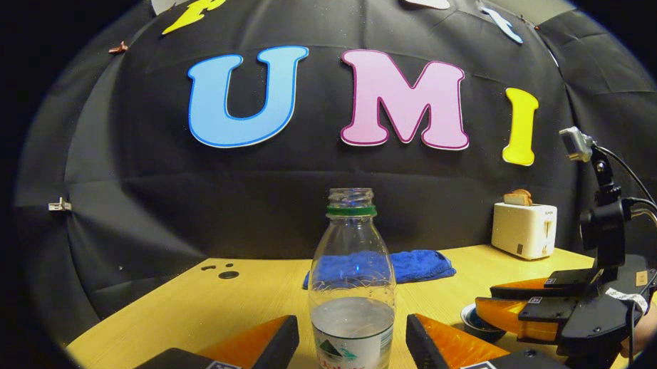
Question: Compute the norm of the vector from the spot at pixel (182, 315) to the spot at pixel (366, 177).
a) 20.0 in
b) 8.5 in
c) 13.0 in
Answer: a)

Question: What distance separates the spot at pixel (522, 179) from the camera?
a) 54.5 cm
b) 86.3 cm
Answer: a)

